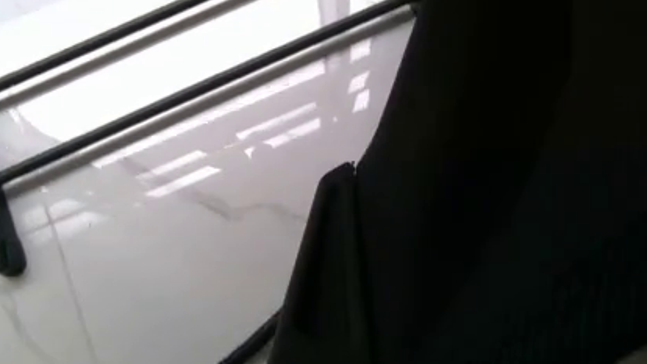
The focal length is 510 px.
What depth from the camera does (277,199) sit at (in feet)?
2.414

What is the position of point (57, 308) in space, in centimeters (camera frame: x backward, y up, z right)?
(-70.0, -17.9, -37.5)

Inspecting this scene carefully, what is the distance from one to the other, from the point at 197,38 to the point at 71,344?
0.489m

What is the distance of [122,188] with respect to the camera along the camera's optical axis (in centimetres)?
74.3

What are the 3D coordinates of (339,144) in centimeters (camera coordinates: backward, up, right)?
(-75.5, 5.4, 2.4)

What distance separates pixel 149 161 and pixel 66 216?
0.144m

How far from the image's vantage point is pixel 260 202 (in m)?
0.735

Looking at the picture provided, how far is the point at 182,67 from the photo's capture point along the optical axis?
30.97 inches

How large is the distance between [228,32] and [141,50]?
0.461 ft

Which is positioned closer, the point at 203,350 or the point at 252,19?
the point at 203,350

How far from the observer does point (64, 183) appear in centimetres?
74.6

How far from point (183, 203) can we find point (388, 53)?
0.382 m

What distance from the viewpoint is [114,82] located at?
0.783m

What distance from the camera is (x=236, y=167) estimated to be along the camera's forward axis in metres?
0.748

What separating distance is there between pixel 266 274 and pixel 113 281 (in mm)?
218

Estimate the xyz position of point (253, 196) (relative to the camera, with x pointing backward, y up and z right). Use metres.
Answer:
(-0.737, -0.021, -0.101)

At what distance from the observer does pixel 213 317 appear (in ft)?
2.278

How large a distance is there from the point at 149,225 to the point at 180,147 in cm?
12.4

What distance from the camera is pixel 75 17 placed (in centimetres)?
80.9
